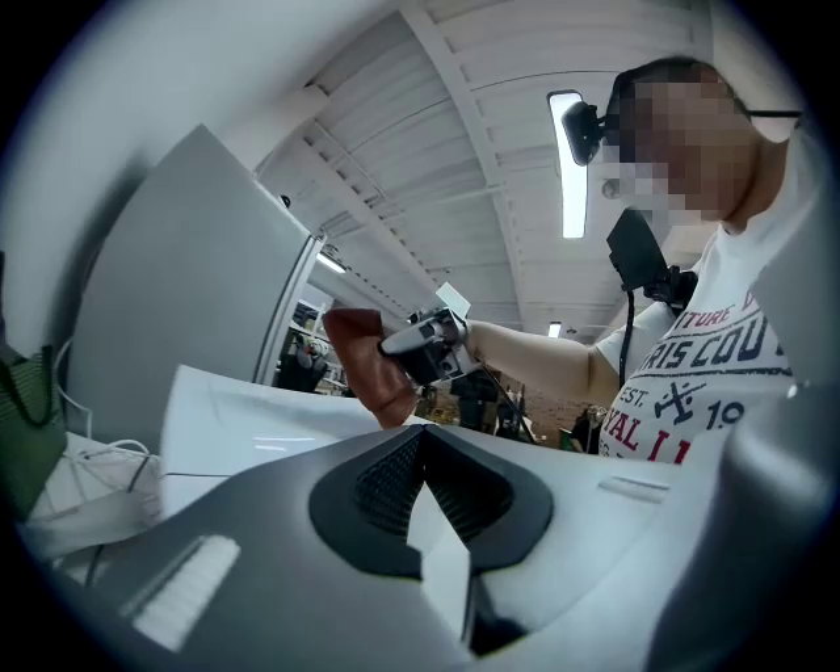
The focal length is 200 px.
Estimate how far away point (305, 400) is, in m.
0.320
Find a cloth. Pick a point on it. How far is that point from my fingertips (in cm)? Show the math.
Where the fingertips would meet: pixel (434, 424), depth: about 11.0 cm
Cloth: pixel (377, 378), depth: about 23.8 cm
Ahead = object depth - fingertip depth = 23.8 - 11.0 = 12.8 cm
Right of the fingertips: about -6.2 cm
Down from the fingertips: about 0.3 cm
Straight-line distance = sqrt(ahead^2 + right^2 + down^2) = sqrt(12.8^2 + (-6.2)^2 + 0.3^2) = 14.2 cm
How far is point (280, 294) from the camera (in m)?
0.552
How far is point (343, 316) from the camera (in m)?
0.246
